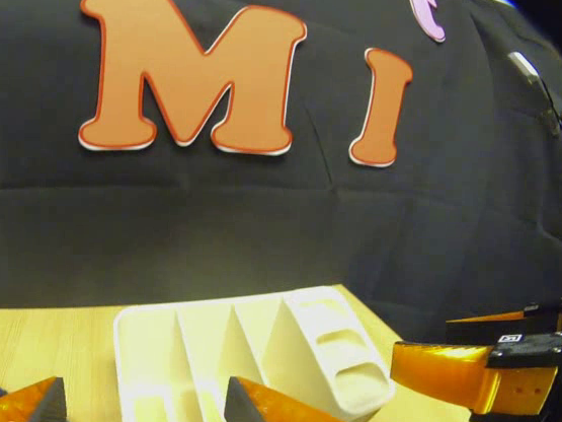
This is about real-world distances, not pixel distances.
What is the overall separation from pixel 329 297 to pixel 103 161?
17.38 inches

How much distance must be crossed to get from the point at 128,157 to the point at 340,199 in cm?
48.0

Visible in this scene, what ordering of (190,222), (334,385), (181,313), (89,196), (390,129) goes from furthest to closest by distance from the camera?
(390,129), (190,222), (89,196), (181,313), (334,385)

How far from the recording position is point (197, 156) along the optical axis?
54.4 cm

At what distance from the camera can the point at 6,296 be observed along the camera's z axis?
0.472 metres

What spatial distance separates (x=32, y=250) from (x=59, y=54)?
0.414 m

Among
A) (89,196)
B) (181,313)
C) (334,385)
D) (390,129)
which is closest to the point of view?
(334,385)

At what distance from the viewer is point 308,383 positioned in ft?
1.267

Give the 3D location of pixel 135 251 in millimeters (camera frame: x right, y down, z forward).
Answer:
(-279, 87, 573)

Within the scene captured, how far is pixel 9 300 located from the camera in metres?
0.480

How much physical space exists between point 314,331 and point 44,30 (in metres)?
0.644

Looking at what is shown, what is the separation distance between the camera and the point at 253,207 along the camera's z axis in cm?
64.4

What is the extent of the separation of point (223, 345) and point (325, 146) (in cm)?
47.3

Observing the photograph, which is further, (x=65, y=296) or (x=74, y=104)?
(x=65, y=296)

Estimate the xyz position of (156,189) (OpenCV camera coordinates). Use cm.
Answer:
(-21.4, -4.6, 53.5)

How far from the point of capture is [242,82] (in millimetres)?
517

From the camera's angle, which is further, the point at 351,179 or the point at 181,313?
the point at 351,179

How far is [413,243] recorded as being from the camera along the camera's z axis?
1000mm

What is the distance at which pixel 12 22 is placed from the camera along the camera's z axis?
11.62 inches

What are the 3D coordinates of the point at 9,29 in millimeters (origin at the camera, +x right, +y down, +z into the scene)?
(-351, -350, 298)

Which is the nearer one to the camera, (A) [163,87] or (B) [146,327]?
(B) [146,327]

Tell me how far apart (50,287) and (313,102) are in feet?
2.241

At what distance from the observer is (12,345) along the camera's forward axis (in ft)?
1.304
